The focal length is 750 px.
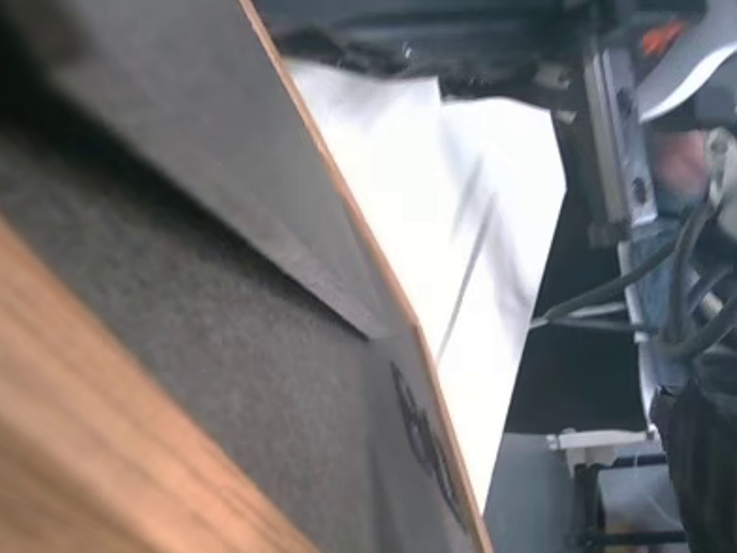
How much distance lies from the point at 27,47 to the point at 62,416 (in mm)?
32

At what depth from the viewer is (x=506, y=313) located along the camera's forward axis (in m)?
0.42

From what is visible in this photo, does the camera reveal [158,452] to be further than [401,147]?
No

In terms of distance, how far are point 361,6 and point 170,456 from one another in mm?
136

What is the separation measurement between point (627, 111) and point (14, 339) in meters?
0.18

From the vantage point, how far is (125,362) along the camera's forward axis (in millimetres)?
45

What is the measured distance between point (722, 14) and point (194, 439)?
166mm

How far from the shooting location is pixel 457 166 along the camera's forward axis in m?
0.39

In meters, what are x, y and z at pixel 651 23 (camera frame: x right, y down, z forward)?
(0.064, -0.057, 0.174)

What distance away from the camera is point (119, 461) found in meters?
0.04

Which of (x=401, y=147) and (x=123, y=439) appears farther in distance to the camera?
(x=401, y=147)

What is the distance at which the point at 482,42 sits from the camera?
0.18m

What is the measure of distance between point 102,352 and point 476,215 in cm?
36.7

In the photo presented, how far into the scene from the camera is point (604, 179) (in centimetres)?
18.9

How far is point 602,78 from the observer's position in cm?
18.5

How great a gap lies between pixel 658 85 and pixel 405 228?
0.467 ft

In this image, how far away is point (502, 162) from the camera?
1.492 ft

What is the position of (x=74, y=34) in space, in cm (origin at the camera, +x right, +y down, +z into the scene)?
(-2.6, -2.1, 6.7)

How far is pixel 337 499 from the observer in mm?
79

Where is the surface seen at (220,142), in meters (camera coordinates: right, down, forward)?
(-0.019, -0.017, 0.098)
